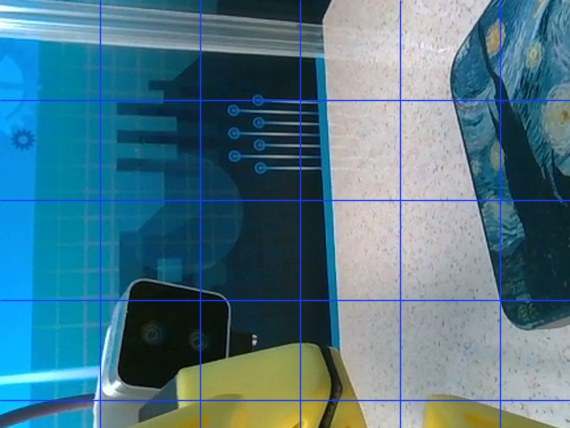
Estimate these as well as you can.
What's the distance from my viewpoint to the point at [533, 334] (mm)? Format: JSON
{"answer_mm": 288}
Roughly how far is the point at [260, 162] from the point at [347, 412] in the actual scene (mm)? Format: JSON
{"answer_mm": 704}
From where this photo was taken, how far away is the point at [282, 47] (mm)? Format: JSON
{"answer_mm": 816}
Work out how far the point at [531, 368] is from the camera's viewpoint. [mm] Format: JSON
{"answer_mm": 289}
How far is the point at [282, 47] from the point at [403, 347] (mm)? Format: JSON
{"answer_mm": 528}
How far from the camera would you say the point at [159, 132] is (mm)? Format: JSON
{"answer_mm": 783}
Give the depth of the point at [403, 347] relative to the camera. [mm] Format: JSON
{"answer_mm": 474}
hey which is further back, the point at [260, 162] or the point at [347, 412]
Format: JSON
{"answer": "point at [260, 162]"}
